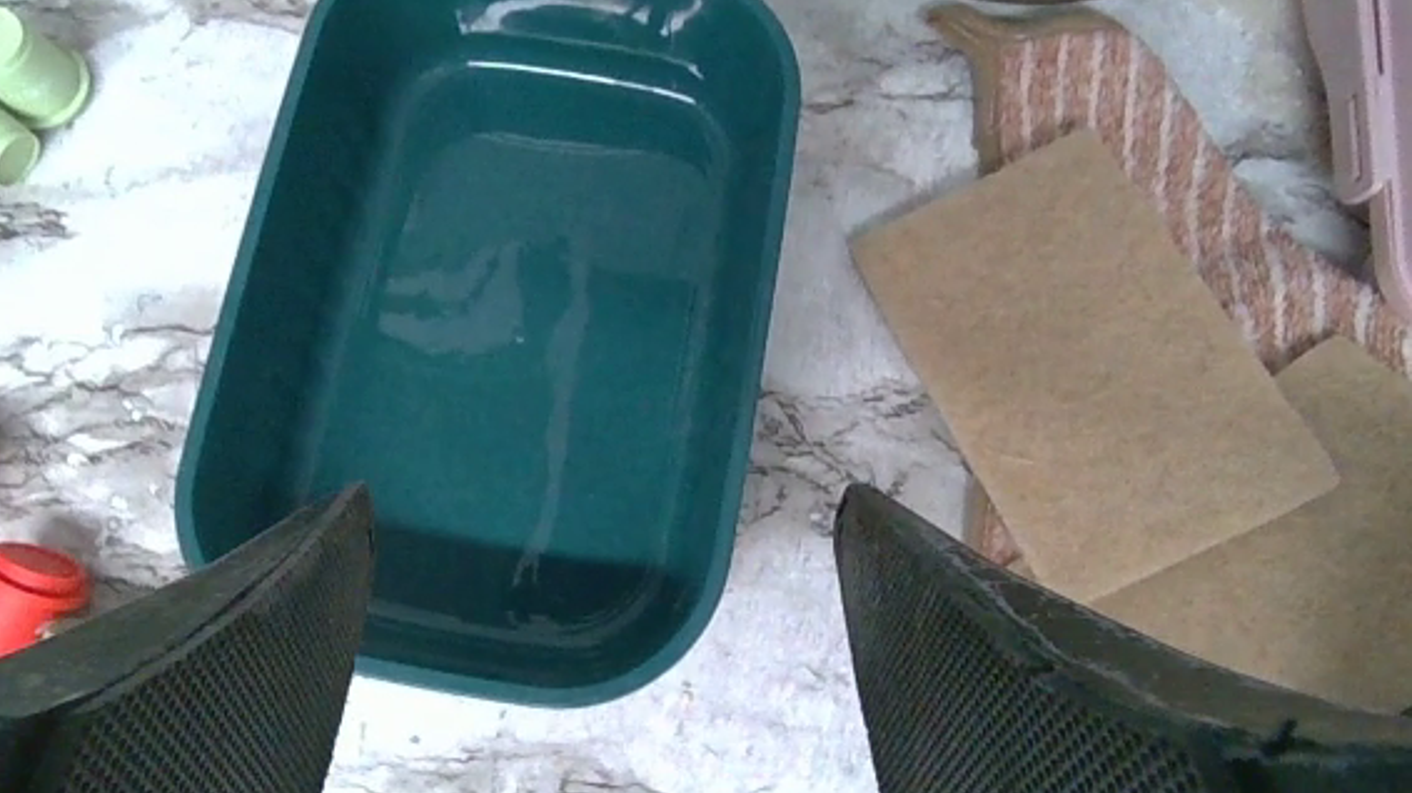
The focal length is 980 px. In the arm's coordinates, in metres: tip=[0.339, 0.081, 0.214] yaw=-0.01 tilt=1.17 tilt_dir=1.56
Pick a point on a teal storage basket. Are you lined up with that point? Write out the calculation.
Teal storage basket: pixel (540, 295)
Going straight down, the gripper lands at: (606, 614)
Offset right in the image: about -0.024 m
Offset up in the image: about 0.116 m
Image right, in the arm's axes = (cos(yaw), sin(yaw)) = (cos(-0.01), sin(-0.01)) = (1.000, -0.010)
Image up, in the arm's axes = (-sin(yaw), cos(yaw)) = (0.010, 1.000)
Move = offset right * image right + offset up * image up = -0.024 * (1.000, -0.010) + 0.116 * (0.010, 1.000) = (-0.023, 0.116) m
Goal = tip + move = (0.339, 0.081) + (-0.023, 0.116) = (0.316, 0.197) m
Length of the move = sqrt((-0.023)^2 + 0.116^2) = 0.118 m
Lined up (within 0.02 m)? 0.118 >= 0.02, so no
